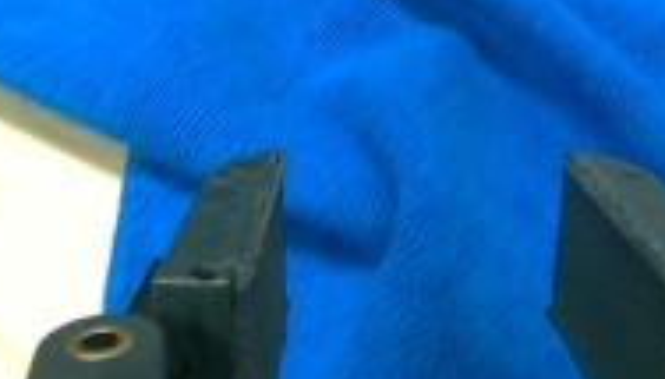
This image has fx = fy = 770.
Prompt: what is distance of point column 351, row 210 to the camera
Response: about 163 millimetres

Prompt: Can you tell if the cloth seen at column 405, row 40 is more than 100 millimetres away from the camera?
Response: yep

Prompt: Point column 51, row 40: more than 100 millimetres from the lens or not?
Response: yep

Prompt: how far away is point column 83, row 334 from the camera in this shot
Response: about 71 millimetres

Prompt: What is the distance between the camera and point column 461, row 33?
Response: about 196 millimetres

